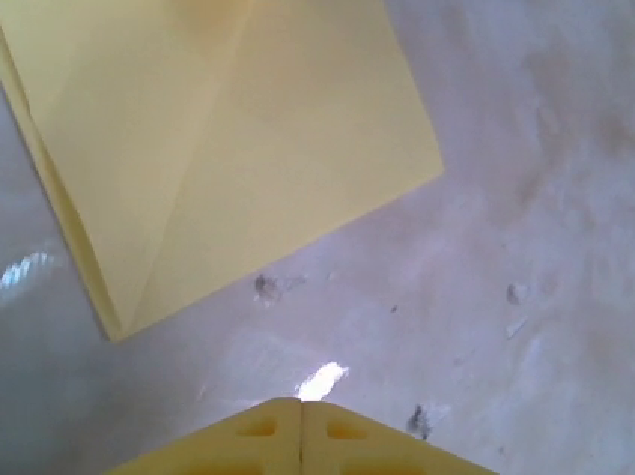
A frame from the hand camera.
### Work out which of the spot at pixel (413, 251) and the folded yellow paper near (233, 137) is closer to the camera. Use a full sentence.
In the comparison between the spot at pixel (413, 251) and the folded yellow paper near (233, 137), the closer to the camera is the folded yellow paper near (233, 137).

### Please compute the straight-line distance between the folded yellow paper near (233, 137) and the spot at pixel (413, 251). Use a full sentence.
The direct distance between the folded yellow paper near (233, 137) and the spot at pixel (413, 251) works out to 5.6 cm.

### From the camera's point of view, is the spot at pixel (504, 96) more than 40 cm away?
No

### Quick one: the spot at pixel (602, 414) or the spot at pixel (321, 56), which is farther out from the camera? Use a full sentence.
Of the spot at pixel (321, 56) and the spot at pixel (602, 414), the camera is farther from the spot at pixel (602, 414).

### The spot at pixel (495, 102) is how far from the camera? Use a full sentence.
The spot at pixel (495, 102) has a depth from the camera of 17.9 cm.

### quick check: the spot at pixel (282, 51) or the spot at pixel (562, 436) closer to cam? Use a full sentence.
Comparing how far the spot at pixel (282, 51) and the spot at pixel (562, 436) are from the camera, the nearer is the spot at pixel (282, 51).

